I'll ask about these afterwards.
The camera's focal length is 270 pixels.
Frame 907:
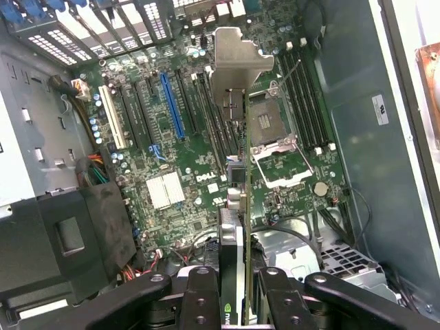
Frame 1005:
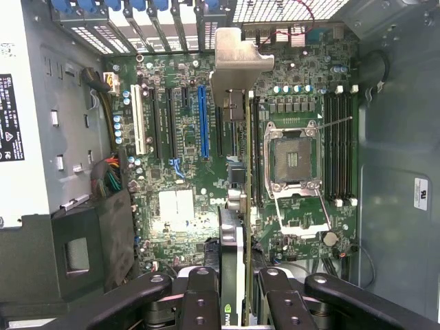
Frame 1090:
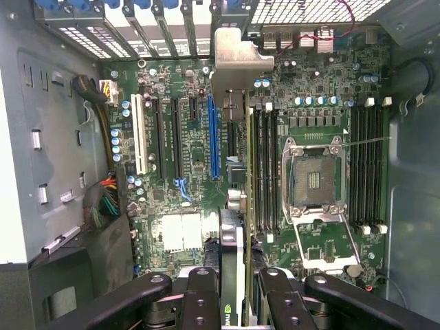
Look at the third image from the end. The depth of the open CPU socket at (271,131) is 378 millimeters.
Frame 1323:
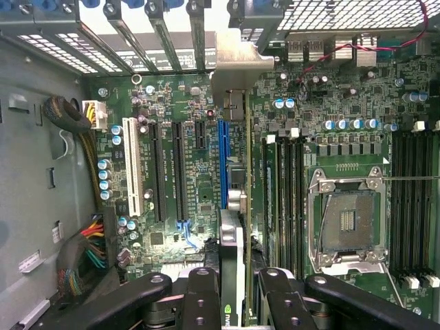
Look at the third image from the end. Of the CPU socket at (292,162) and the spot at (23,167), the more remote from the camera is the CPU socket at (292,162).
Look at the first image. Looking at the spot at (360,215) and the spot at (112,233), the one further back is the spot at (360,215).
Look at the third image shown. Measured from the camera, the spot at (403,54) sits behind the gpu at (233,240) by 156 millimeters.
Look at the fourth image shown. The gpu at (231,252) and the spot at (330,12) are 166 millimeters apart.
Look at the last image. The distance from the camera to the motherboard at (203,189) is 251 millimeters.
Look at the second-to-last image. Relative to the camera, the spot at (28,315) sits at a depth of 170 millimeters.
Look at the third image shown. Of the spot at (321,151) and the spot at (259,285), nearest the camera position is the spot at (259,285).
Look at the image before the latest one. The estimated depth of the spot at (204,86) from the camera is 301 millimeters.
